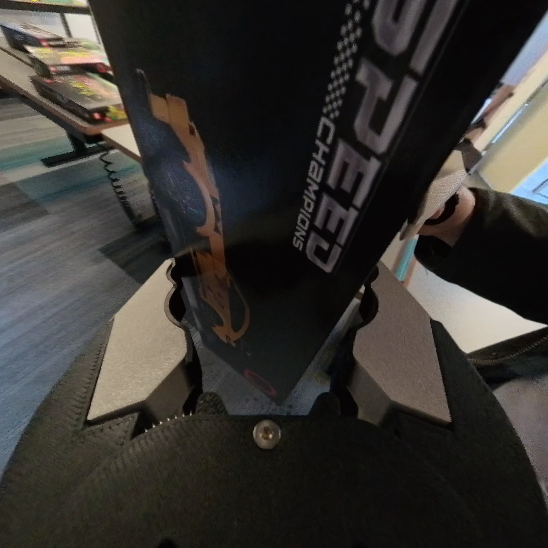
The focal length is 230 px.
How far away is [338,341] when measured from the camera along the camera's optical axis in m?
1.326

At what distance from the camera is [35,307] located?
1.139m

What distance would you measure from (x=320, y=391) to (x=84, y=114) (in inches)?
63.49

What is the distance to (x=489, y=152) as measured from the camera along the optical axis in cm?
334.2

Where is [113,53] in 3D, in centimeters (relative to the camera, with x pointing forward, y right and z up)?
(6.1, -4.3, 5.9)

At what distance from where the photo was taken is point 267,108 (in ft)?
0.164

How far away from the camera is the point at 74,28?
270.7cm

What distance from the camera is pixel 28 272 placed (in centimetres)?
123.9

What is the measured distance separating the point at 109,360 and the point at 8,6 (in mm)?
3754

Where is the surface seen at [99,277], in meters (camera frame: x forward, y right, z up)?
(1.299, -0.986, -0.019)

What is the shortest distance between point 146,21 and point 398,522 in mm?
111

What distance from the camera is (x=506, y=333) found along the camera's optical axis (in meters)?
1.627

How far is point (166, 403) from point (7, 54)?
7.065ft

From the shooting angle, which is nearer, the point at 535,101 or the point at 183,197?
the point at 183,197

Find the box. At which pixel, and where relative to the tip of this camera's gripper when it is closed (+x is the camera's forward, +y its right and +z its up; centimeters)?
(267, 148), offset (-9.7, -0.1, 1.6)

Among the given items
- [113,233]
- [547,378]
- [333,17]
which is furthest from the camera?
[113,233]

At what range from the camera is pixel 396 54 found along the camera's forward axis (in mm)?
42
